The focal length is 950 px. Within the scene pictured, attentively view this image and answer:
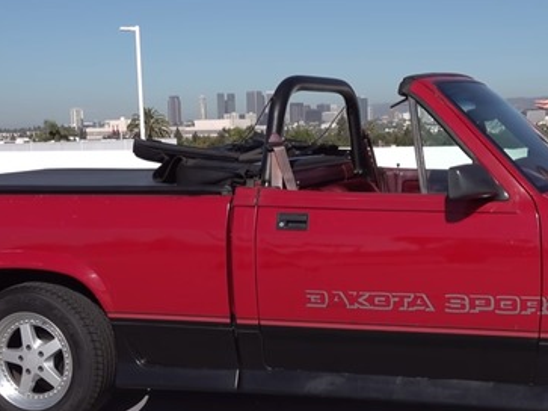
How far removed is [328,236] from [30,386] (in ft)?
5.93

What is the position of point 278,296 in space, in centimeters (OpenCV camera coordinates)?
(2, 42, 435)

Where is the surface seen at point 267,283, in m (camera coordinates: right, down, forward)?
(-0.03, 0.35, 4.35)

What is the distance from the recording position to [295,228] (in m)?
4.30

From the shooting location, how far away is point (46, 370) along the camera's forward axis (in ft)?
15.9

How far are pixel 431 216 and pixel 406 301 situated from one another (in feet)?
1.27

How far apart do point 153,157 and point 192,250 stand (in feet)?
3.10

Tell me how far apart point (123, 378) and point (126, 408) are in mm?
599

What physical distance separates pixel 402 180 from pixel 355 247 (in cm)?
139

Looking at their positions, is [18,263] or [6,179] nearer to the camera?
[18,263]

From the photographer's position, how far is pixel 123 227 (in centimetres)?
461

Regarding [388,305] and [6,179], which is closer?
[388,305]

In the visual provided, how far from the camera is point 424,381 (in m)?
4.21

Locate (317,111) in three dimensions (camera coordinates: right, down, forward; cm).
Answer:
(25, -55, 554)

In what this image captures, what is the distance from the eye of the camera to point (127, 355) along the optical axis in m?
4.79

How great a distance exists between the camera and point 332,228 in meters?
4.22

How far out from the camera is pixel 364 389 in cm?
429

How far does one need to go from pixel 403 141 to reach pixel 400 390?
3.98 ft

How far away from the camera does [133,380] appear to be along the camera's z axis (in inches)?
187

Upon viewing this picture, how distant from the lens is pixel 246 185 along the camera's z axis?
180 inches

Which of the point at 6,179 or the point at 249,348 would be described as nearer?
the point at 249,348
